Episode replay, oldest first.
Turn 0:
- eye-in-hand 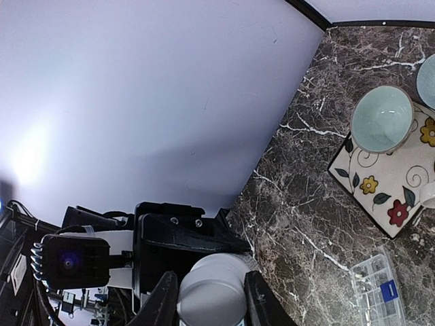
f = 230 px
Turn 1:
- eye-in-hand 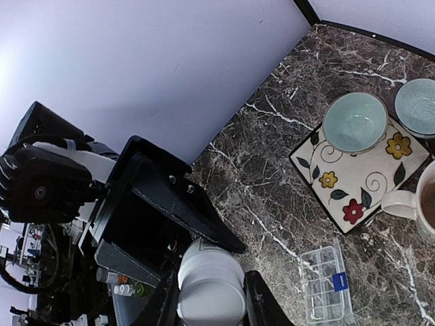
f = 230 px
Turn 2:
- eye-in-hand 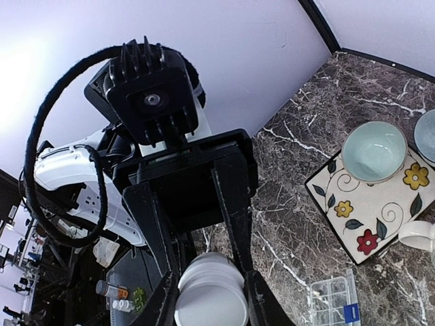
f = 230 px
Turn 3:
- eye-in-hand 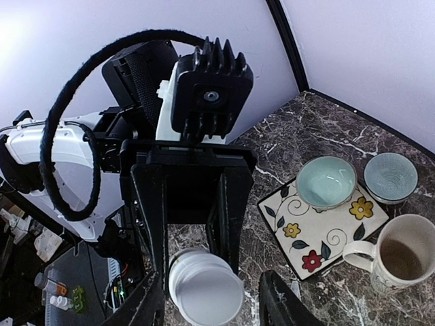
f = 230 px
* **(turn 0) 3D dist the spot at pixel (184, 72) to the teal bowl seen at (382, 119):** 0.493 metres
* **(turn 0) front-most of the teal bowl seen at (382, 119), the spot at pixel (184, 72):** The teal bowl seen at (382, 119)
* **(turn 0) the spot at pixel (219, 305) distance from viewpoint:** 0.081 metres
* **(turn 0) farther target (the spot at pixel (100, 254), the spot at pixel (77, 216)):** The spot at pixel (77, 216)
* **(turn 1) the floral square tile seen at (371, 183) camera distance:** 0.330 metres
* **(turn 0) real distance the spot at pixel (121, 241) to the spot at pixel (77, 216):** 0.071 metres
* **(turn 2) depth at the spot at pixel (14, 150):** 0.540 metres
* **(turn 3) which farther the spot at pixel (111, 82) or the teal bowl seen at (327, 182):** The teal bowl seen at (327, 182)
